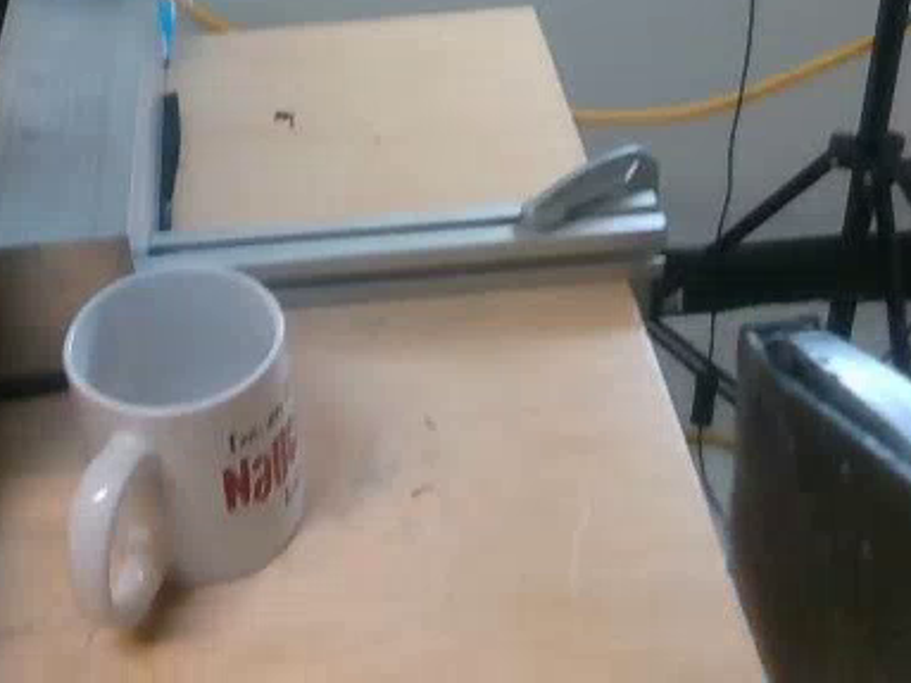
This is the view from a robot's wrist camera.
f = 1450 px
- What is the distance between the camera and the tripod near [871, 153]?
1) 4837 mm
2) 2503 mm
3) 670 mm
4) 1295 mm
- 4
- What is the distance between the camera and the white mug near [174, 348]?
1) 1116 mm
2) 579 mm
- 2
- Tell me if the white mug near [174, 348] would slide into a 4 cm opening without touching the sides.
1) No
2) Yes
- 1
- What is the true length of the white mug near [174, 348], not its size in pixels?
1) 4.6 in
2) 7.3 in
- 1
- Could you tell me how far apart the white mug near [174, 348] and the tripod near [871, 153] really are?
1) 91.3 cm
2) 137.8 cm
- 1
